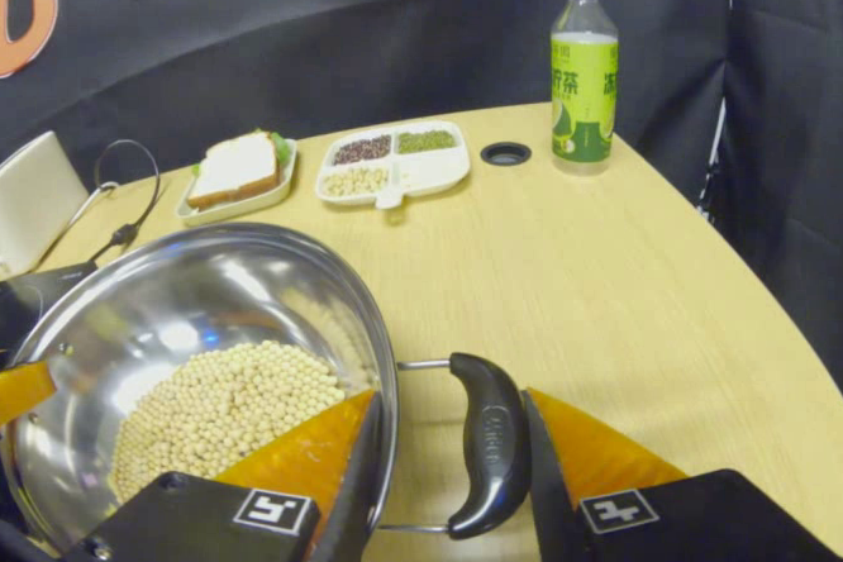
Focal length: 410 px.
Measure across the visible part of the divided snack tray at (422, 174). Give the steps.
Physical span ≈ 16.6 cm
Opposite edges: (316, 179), (468, 152)
Apparent span = √((468 - 316)² + (179 - 152)²) = 154 px
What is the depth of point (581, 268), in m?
0.282
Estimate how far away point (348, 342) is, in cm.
19.3
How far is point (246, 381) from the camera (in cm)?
20.5
